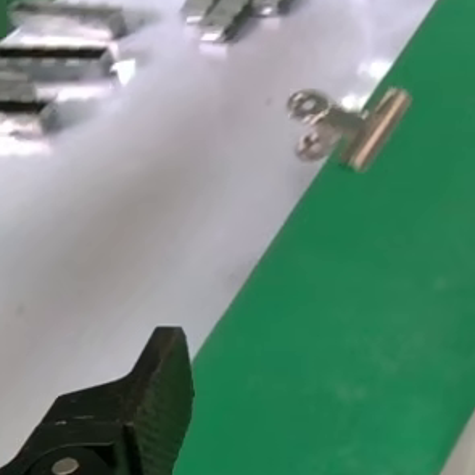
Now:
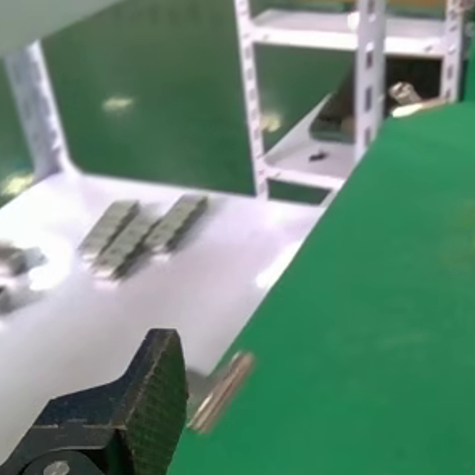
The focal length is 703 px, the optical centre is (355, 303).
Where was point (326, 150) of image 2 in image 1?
out of view
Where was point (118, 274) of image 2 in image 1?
[226, 37]
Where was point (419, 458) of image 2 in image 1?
out of view
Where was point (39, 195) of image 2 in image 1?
out of view
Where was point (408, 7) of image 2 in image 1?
out of view
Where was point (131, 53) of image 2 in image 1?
out of view
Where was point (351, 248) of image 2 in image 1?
out of view
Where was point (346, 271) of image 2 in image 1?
out of view
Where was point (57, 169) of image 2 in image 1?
out of view
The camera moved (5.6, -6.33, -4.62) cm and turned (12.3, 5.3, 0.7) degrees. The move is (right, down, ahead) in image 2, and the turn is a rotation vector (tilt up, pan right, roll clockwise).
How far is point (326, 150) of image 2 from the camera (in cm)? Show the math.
Match in image 1: out of view, so can't triangulate
Depth: about 136.9 cm
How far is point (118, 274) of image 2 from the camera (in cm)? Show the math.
Match in image 1: (226, 37)
Lens distortion: small
Corrected for the turn = (226, 37) rotated by (-12.3, -5.3, -0.7) degrees = (164, 197)
Parallax in y = 197 - 274 = -77 px
Pixels from centre = 197 - 303 = -106 px
Depth = (focal length * move down - pixels from centre * move ahead) / parallax = (703 * (-6.33) - (-106) * (-4.62)) / (-77) = (-4449.99 - 489.72) / (-77) = -4939.71 / (-77) = 64.2 cm
